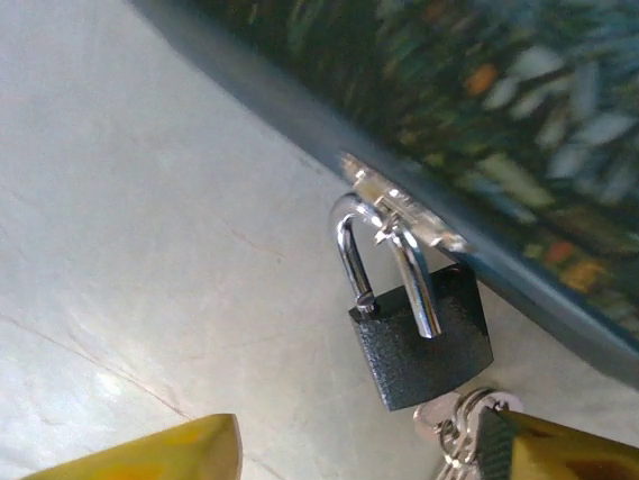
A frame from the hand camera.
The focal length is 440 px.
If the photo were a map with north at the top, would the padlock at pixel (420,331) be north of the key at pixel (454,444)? Yes
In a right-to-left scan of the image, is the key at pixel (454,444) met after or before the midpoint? Before
